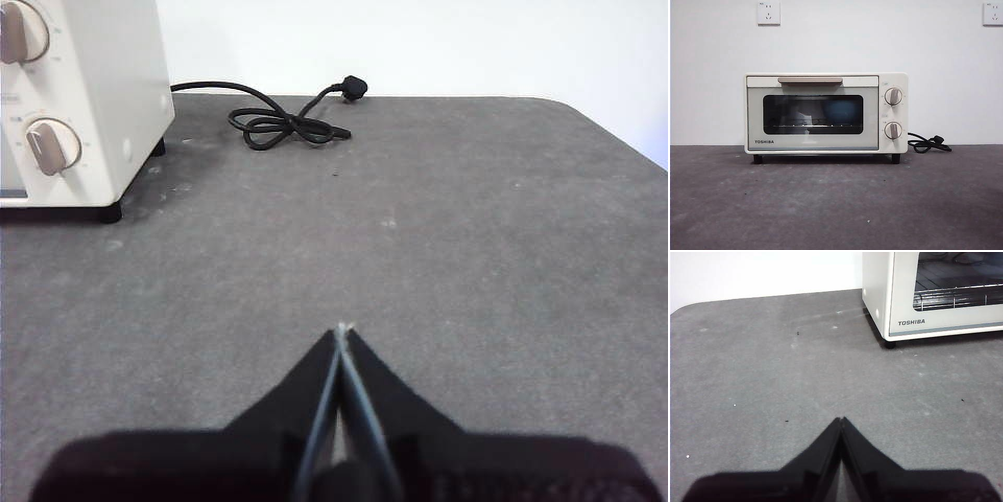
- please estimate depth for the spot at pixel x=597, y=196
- 47.2 cm
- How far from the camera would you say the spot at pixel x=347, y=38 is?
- 67.8 cm
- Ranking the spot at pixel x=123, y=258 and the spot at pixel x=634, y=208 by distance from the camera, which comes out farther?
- the spot at pixel x=634, y=208
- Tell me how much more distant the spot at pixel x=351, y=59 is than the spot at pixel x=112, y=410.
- 45.0 cm
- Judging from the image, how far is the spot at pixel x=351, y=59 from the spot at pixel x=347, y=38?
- 2.9 cm
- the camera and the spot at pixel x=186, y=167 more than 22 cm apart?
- yes
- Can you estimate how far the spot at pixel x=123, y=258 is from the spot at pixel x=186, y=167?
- 16.4 cm
